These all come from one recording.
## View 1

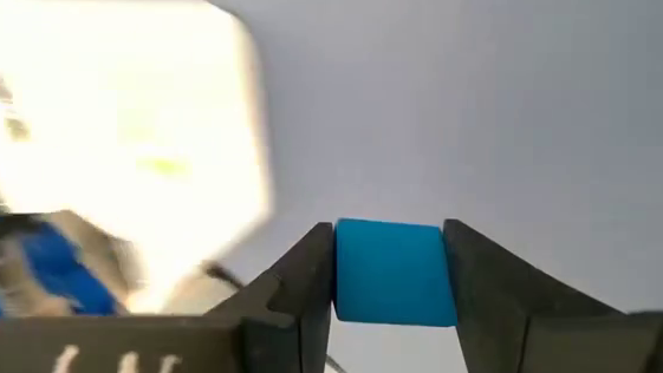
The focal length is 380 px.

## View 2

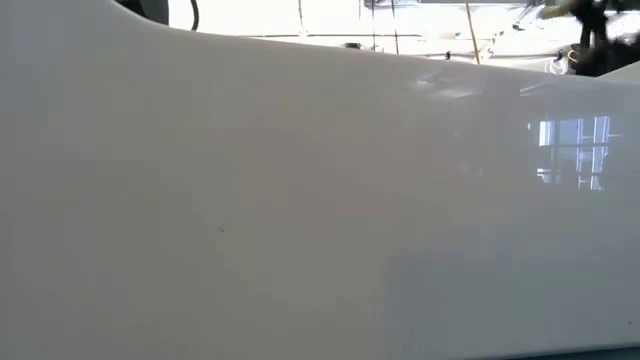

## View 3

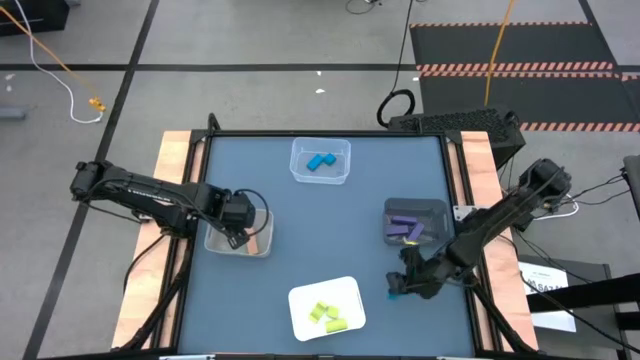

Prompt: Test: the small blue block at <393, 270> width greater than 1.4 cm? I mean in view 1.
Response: yes

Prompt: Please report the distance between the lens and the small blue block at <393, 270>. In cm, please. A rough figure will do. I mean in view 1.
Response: 9 cm

